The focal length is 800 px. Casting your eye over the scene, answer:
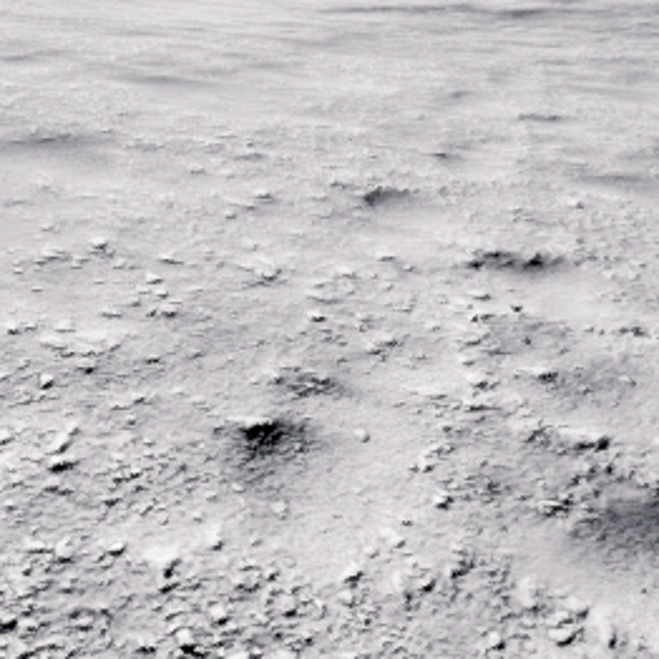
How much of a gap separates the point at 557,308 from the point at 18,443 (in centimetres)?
267

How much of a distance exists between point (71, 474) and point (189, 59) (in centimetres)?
678

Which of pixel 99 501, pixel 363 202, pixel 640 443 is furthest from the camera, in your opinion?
pixel 363 202

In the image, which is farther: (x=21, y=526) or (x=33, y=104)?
(x=33, y=104)

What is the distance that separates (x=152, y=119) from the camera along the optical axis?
19.7ft

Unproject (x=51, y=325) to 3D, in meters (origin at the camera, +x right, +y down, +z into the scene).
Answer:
(-1.08, -0.03, 3.10)

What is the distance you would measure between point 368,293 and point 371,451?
1.23 m

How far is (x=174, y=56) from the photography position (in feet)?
27.2

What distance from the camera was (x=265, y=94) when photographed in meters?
7.37

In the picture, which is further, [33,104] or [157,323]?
[33,104]

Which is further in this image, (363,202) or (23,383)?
(363,202)

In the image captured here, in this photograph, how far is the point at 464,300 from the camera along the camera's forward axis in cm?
405

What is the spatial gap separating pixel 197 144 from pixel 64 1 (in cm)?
792

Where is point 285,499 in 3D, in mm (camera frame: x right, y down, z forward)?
(-144, 478, 2565)

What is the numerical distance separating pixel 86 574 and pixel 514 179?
4746 millimetres

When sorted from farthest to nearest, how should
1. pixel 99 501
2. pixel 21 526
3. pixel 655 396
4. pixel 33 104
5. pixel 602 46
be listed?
pixel 602 46 → pixel 33 104 → pixel 655 396 → pixel 99 501 → pixel 21 526

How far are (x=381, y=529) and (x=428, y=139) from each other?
15.9 feet

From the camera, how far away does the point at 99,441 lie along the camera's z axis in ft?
8.50

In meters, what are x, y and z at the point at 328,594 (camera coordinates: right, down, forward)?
(-0.02, 0.66, 2.30)

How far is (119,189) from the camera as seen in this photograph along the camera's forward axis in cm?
447

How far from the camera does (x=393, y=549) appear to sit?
2.48 metres

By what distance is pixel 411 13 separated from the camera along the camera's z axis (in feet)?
50.4

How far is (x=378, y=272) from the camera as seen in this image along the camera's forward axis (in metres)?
4.17
